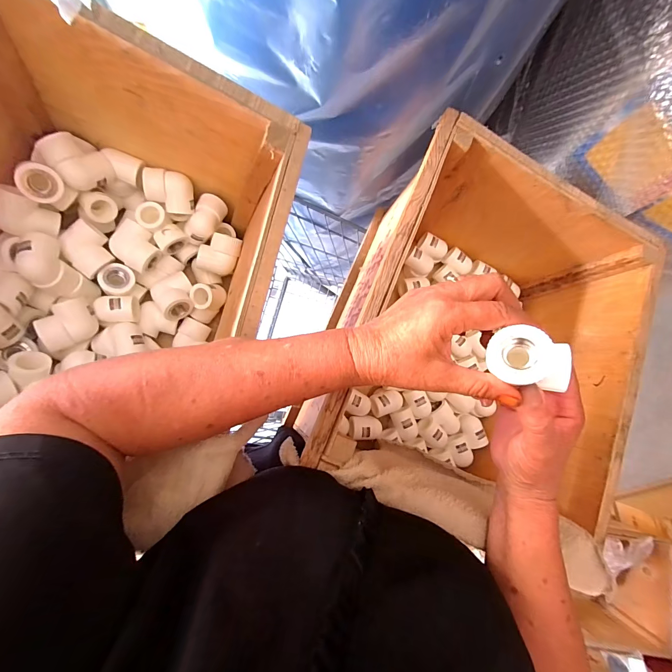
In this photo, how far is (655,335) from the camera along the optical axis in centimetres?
145.4

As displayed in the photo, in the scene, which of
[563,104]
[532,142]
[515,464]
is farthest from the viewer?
[532,142]

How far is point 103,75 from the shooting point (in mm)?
306

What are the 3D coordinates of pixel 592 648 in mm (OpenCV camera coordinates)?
(827, 1007, 1068)

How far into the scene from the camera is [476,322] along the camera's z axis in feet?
0.748

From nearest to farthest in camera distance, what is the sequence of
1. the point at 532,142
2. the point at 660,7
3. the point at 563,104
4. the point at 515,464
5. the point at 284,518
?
the point at 284,518 < the point at 515,464 < the point at 660,7 < the point at 563,104 < the point at 532,142

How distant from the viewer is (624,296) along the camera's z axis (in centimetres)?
43.8

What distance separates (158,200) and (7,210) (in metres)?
0.148

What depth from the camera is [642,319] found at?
41.0cm

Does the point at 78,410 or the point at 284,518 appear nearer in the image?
the point at 78,410

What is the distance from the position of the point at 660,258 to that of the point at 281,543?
1.773 feet

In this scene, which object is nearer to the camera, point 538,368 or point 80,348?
point 538,368

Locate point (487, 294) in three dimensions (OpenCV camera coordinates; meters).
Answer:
(0.112, -0.031, 0.245)

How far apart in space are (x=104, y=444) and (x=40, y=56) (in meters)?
0.355

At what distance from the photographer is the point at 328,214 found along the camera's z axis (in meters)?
0.588

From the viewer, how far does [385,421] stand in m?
0.565

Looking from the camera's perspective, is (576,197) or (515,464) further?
(576,197)

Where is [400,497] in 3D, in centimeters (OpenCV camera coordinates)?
(5.9, 14.9, 30.4)

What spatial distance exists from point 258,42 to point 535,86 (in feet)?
1.350

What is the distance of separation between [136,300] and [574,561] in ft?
1.945

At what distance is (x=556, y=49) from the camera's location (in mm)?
437

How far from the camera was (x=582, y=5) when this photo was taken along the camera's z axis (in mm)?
391

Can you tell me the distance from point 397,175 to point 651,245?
0.343 metres
